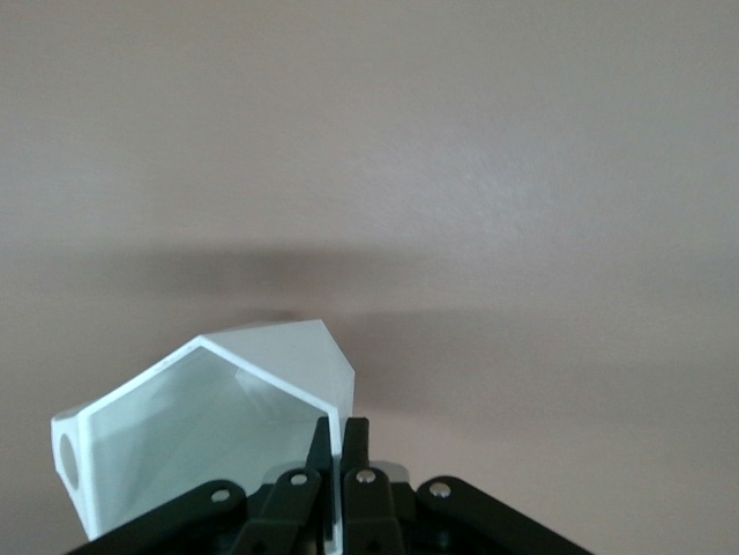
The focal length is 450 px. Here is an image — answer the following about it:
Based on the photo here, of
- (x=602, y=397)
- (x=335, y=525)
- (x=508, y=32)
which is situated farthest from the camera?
(x=602, y=397)

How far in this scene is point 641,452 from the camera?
0.918 feet

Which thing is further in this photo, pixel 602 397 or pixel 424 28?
pixel 602 397

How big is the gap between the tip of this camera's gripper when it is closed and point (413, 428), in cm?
12.6

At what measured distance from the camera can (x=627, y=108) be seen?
0.26 meters

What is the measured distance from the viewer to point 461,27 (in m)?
0.25

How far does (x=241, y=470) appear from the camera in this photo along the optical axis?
0.634 ft

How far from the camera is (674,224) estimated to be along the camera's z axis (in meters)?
0.26

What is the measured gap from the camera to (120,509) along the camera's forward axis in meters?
0.15

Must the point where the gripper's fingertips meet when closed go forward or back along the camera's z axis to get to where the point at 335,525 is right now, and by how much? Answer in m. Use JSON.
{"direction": "back", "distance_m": 0.044}

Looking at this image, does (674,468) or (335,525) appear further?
(674,468)

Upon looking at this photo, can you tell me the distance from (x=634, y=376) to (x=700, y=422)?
53mm

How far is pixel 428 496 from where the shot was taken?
107 mm

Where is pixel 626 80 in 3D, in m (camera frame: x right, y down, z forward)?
(0.145, -0.114, 0.253)

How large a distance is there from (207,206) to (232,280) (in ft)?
0.15

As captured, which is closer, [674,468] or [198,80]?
[198,80]

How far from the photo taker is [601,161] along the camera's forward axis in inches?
10.18

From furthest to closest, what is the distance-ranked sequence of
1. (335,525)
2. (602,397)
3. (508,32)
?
(602,397), (508,32), (335,525)

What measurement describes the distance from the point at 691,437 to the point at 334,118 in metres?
0.29

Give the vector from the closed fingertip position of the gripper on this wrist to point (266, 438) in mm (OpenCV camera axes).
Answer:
(-41, 17, 52)

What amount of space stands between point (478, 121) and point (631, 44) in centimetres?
9.5

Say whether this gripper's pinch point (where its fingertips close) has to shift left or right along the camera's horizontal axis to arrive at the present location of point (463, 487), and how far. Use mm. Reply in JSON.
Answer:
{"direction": "right", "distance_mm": 34}

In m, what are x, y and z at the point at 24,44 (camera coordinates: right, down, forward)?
(-0.199, -0.134, 0.254)

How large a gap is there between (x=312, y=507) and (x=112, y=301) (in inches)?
8.83

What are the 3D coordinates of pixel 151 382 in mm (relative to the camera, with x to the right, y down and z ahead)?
(-86, 40, 174)

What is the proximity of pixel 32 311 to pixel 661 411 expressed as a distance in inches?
15.55

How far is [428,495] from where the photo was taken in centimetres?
10.8
